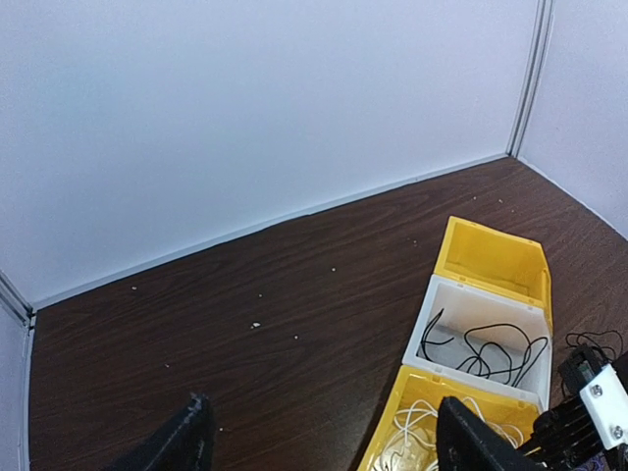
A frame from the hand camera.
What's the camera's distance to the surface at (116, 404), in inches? About 12.4 inches.
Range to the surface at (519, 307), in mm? About 326 millimetres.
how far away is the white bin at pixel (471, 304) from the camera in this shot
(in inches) About 13.9 inches.
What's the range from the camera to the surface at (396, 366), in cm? About 36.2 centimetres.
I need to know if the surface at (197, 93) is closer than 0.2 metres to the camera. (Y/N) N.
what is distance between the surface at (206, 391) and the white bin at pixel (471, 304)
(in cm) About 32.3 centimetres.
